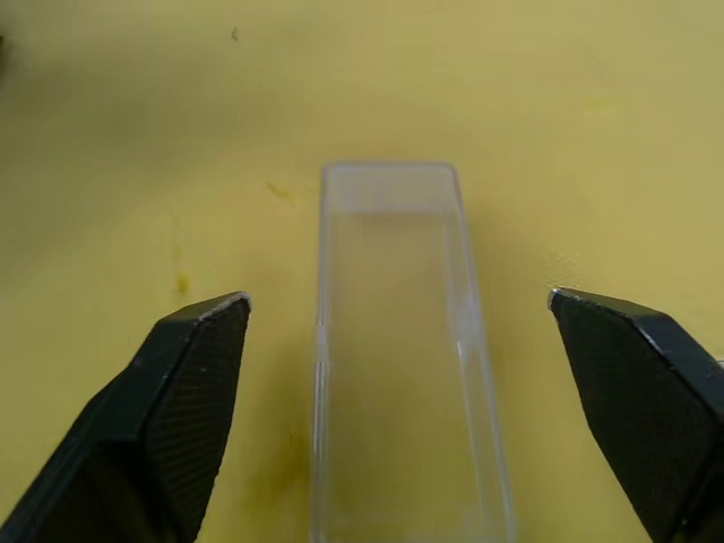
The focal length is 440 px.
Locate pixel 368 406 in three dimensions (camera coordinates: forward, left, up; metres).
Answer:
(0.102, -0.001, -0.032)

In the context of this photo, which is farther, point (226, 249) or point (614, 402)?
point (226, 249)

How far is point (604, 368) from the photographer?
0.080 meters

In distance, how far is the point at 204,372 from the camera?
7.2cm

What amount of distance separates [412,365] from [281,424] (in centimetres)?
3.4

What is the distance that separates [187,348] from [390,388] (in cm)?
5.3

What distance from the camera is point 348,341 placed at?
0.111 meters

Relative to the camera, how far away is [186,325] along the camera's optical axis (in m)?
0.072

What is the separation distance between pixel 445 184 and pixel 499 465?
79mm

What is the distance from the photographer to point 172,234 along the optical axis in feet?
0.427

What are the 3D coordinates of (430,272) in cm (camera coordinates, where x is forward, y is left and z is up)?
(12.3, -1.8, -0.1)

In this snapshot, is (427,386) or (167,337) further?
(427,386)

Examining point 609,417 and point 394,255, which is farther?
point 394,255

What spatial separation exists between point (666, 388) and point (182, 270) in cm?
11.4

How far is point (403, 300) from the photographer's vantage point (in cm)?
11.9

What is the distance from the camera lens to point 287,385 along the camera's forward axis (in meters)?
0.103

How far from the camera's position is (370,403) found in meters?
0.102

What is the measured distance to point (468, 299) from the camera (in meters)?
0.118

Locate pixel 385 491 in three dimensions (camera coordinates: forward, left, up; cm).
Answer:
(9.2, -0.4, -4.7)

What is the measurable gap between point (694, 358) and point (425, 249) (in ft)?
0.236
